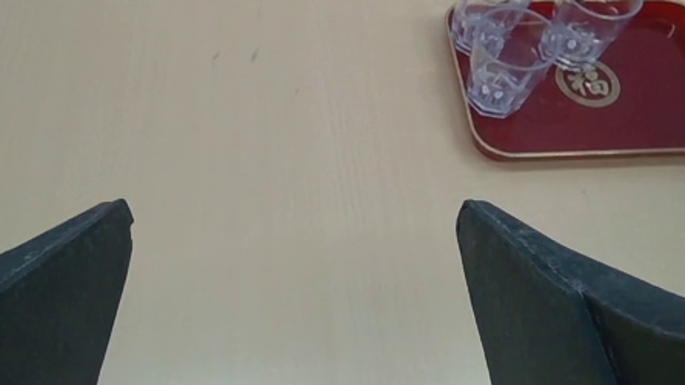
[INFO] the gold emblem length: 5.5 cm.
[INFO] the gold emblem distance from lens: 51.5 cm.
[INFO] estimated depth of the tray: 51.3 cm.
